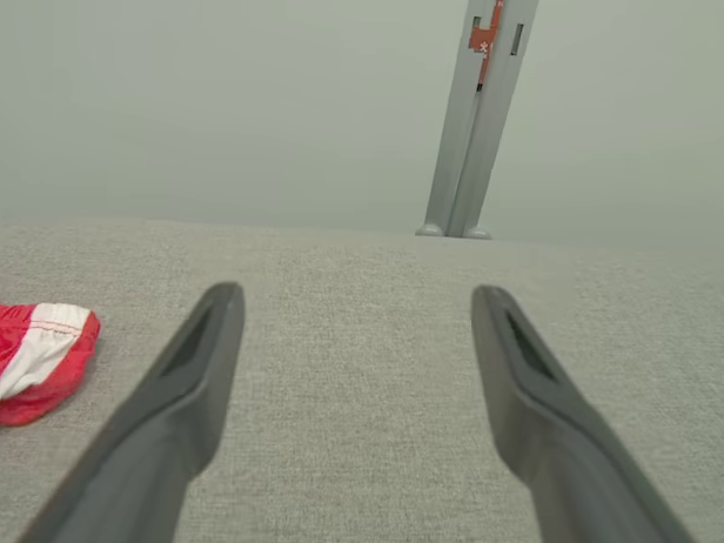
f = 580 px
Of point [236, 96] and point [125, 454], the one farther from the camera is point [236, 96].
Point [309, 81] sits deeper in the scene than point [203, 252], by 28.1 cm.
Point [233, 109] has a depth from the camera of 66.4 cm.
